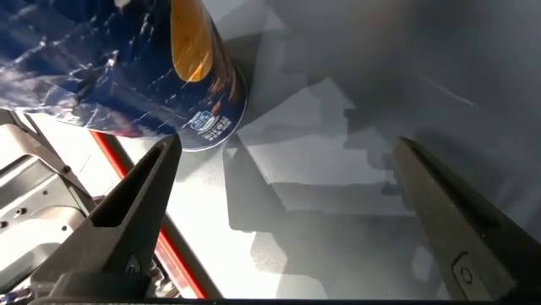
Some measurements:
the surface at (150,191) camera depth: 0.090 meters
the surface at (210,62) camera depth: 0.113 meters
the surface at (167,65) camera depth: 0.088 meters
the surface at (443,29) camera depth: 0.179 meters
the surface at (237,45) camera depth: 0.193 meters
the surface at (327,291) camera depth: 0.165 meters
